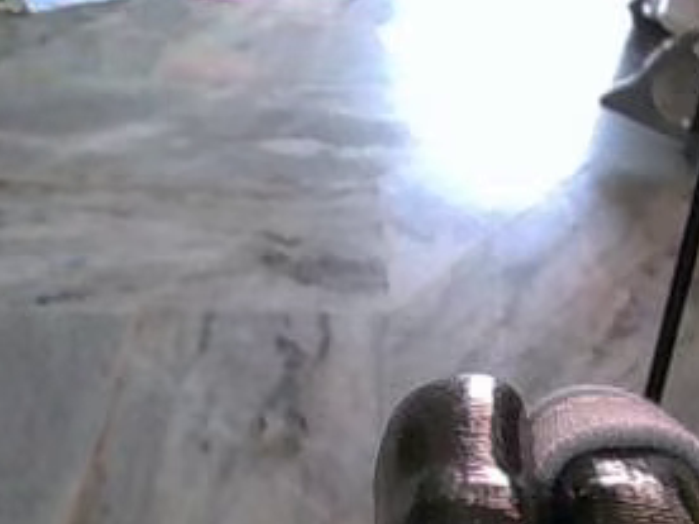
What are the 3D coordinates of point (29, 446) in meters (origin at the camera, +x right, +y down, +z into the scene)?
(-0.328, 0.193, 1.090)

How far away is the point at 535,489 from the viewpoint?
7.4 cm

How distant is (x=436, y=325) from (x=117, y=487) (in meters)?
0.429

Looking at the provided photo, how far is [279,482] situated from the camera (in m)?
1.054

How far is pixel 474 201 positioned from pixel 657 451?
141.7 centimetres

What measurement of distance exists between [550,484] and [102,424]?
1089 mm

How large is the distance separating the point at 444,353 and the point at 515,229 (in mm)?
285

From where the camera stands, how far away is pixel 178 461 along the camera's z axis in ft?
3.529

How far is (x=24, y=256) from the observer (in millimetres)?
1348

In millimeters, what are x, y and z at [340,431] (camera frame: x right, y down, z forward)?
(-8, 185, 1116)

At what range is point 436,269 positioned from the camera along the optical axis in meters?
1.353

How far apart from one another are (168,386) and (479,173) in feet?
1.989

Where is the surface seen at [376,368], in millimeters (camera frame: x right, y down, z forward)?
(33, 124, 1196)

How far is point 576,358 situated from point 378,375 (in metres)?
0.243

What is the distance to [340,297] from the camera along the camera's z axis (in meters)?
1.298

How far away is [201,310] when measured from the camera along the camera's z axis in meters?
1.273

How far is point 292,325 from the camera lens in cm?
125.5

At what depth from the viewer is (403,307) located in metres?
1.288
